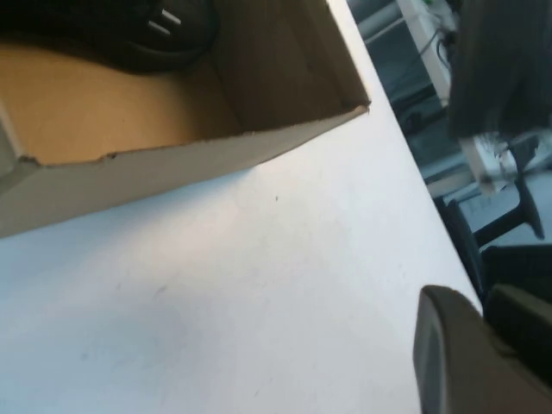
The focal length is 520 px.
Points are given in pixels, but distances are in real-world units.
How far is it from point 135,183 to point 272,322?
0.191 m

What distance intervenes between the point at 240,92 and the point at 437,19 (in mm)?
1003

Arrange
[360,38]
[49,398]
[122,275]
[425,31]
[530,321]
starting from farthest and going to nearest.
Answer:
[425,31], [360,38], [122,275], [49,398], [530,321]

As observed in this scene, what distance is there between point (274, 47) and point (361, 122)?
0.933 feet

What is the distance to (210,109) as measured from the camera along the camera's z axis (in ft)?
1.505

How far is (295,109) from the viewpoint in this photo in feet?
1.483

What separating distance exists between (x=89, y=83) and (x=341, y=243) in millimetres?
299

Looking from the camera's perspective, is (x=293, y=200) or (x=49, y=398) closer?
(x=49, y=398)

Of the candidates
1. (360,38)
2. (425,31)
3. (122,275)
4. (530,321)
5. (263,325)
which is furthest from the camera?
(425,31)

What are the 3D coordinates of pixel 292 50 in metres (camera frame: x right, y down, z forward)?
(0.016, -0.141, 0.440)

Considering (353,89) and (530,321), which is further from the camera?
(353,89)

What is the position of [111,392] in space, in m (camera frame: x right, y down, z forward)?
(-0.092, 0.099, 0.300)

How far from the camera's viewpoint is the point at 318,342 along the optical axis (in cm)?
46.1

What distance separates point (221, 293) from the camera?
0.392 m

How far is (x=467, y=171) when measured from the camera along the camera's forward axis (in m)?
1.256

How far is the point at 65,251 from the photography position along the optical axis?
1.015ft

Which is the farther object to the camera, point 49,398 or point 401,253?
point 401,253

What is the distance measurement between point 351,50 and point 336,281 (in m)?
0.403

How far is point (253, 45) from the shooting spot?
1.500ft

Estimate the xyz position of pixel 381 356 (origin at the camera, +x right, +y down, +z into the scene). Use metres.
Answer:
(0.110, 0.140, 0.532)

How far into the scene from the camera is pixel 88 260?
318 millimetres

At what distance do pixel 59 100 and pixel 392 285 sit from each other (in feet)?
1.352

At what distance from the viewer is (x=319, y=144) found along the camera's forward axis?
0.594 m
